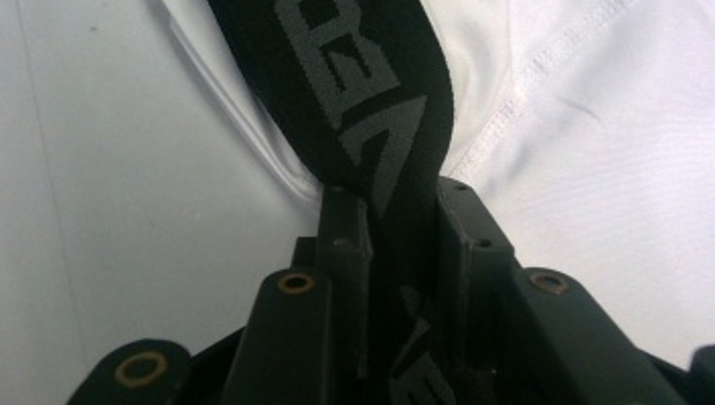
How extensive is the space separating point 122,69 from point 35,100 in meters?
0.021

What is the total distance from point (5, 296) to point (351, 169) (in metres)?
0.085

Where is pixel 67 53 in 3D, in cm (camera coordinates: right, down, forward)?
(-7.0, -3.6, 10.4)

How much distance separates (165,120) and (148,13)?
2.8 cm

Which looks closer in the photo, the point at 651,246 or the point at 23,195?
the point at 23,195

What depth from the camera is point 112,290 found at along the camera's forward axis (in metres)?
0.101

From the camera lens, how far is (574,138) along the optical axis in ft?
0.403

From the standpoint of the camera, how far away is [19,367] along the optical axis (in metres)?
0.097

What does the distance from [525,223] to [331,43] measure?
0.239 feet

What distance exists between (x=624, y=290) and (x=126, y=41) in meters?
0.145

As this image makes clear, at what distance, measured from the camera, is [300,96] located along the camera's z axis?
0.253 ft

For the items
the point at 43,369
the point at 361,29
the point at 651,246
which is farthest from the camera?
the point at 651,246

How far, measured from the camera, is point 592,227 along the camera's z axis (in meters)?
0.121

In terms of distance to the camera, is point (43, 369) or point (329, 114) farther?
point (43, 369)

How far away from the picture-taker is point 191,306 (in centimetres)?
10.4

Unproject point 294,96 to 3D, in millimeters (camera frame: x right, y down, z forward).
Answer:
(-11, -19, 77)

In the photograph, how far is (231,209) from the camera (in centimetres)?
10.7

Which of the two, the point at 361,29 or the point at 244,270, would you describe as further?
the point at 244,270

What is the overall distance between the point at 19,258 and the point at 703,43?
0.641ft

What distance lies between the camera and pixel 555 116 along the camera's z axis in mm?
123

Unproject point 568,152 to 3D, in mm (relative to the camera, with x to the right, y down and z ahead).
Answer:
(59, -14, 122)

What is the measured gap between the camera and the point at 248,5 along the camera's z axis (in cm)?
7.6

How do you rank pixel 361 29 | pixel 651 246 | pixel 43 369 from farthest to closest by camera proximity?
pixel 651 246
pixel 43 369
pixel 361 29
